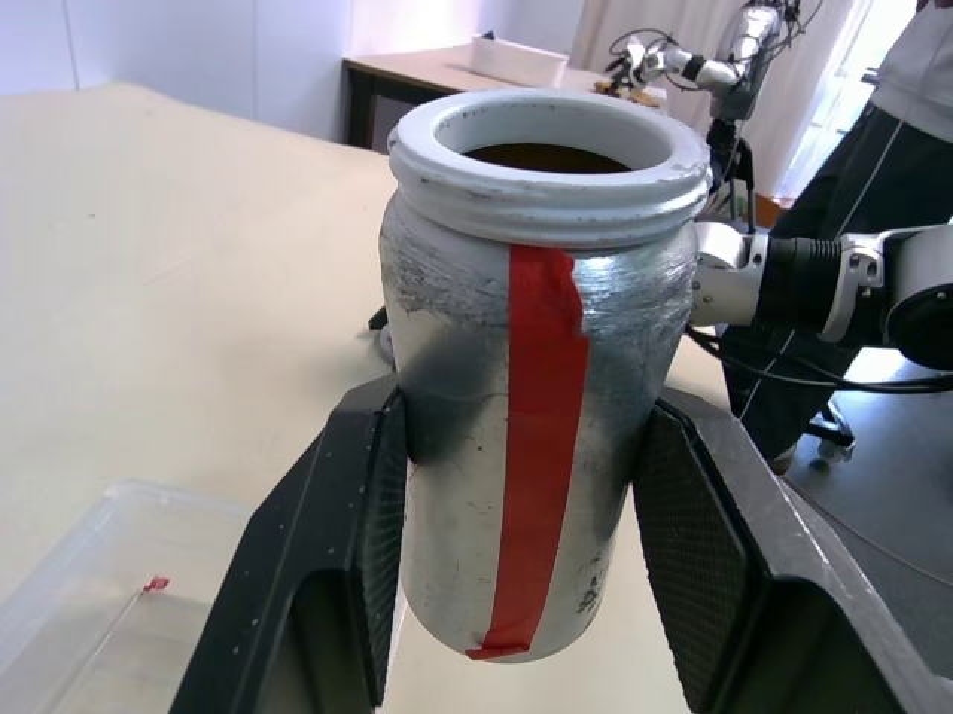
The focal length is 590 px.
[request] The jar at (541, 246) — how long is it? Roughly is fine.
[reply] 9 centimetres
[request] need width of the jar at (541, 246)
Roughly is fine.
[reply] 4 centimetres
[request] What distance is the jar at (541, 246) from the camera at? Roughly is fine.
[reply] 6 centimetres
